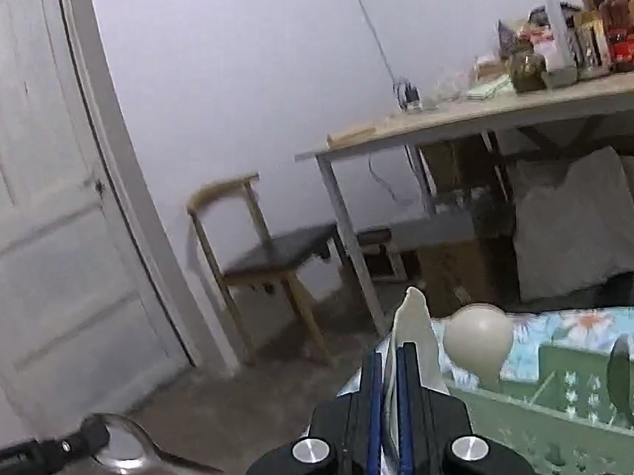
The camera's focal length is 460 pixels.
**Question:** If the white ladle were pushed sideways toward the image's middle, would it go left or right?
**Answer:** left

**Question:** After flipping this image so top swaps with bottom, is the white ladle on the left or right?
**Answer:** right

